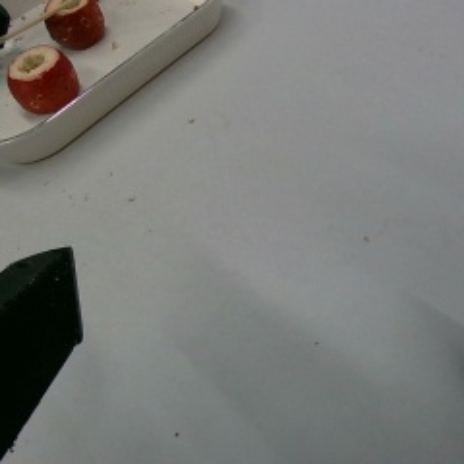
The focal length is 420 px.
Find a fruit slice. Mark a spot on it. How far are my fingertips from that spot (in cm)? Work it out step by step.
Where the fingertips would meet: pixel (272, 256), depth ≈ 11.2 cm
Fruit slice: pixel (41, 76), depth ≈ 18.3 cm
Ahead = object depth - fingertip depth = 18.3 - 11.2 = 7.1 cm
Right of the fingertips ≈ -9.5 cm
Down from the fingertips ≈ -7.5 cm
Straight-line distance = sqrt(ahead^2 + right^2 + down^2) = sqrt(7.1^2 + (-9.5)^2 + (-7.5)^2) = 14.0 cm
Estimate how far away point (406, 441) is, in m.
0.098
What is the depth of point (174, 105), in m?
0.187
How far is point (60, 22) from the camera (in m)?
0.211
